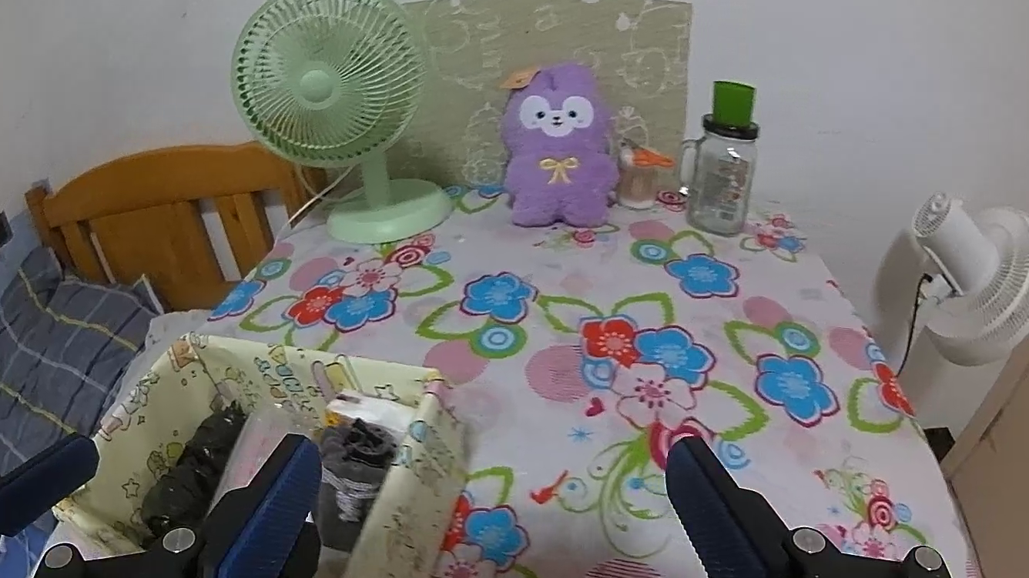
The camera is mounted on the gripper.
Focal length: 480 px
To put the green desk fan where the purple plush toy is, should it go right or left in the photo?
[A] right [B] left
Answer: [A]
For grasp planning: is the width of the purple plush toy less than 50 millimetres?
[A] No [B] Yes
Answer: [A]
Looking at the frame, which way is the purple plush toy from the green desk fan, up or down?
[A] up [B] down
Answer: [B]
